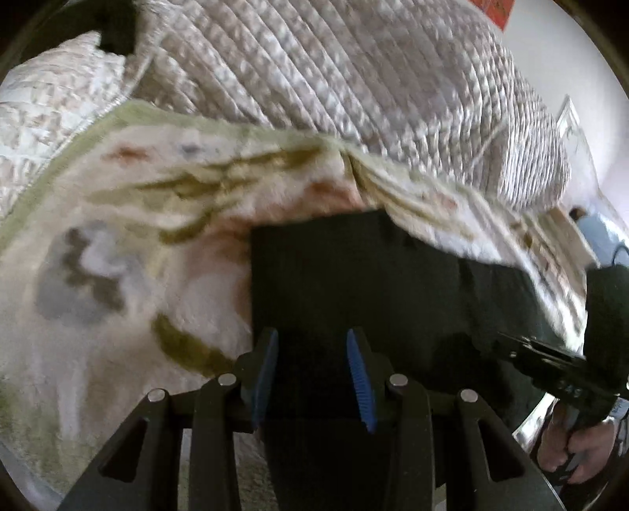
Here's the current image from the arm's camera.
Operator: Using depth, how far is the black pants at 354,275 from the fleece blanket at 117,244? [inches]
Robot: roughly 7 in
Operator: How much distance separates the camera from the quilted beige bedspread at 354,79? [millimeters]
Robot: roughly 345 mm
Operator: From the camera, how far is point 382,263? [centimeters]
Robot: roughly 18 cm
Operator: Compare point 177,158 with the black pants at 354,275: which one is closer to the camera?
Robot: the black pants at 354,275
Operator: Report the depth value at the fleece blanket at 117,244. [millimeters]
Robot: roughly 131 mm
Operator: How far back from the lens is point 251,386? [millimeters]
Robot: roughly 74 mm
